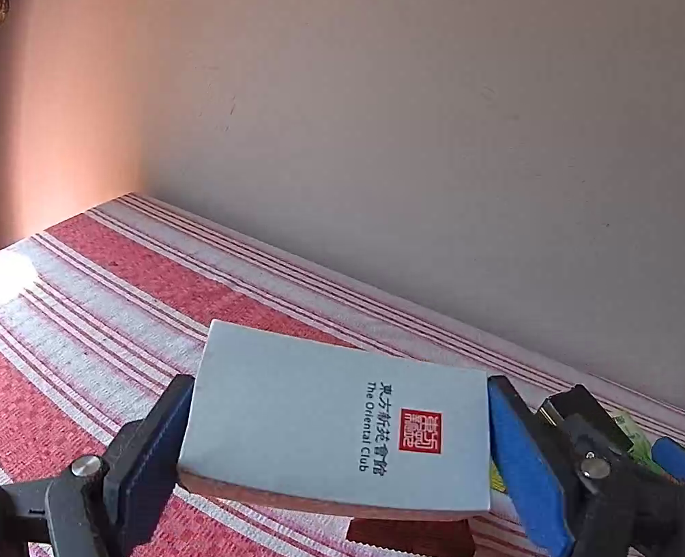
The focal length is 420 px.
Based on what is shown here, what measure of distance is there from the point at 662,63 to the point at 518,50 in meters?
0.138

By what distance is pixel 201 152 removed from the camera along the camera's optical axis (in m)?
0.438

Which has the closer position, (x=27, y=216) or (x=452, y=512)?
(x=452, y=512)

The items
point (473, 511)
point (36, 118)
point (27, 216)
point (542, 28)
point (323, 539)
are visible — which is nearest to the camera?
point (473, 511)

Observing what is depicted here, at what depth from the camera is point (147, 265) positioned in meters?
0.346

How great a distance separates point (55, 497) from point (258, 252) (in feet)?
1.209

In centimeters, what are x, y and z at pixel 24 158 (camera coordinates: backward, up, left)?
(-55.1, 20.3, 54.9)

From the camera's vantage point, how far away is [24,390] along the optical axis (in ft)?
0.656

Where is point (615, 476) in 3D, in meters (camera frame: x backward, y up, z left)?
(-0.067, -0.042, -0.057)

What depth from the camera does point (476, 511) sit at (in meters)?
0.087

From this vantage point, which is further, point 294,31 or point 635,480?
point 294,31

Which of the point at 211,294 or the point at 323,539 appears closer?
the point at 323,539

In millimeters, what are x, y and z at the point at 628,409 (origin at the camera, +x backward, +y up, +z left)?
(-351, -139, -299)

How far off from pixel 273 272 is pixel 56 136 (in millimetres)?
435

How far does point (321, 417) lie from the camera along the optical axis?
95mm

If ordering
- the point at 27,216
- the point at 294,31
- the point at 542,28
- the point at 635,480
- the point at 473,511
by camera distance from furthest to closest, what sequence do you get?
the point at 27,216 > the point at 294,31 > the point at 542,28 > the point at 473,511 > the point at 635,480

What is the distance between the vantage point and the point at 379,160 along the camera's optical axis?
1.253 feet

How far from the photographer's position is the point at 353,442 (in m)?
0.093

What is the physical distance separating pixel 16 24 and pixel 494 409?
2.642ft

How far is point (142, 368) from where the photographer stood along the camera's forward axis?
0.824ft

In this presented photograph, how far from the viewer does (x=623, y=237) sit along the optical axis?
1.085ft

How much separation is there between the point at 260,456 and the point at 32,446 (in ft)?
0.606

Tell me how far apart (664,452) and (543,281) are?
212 mm
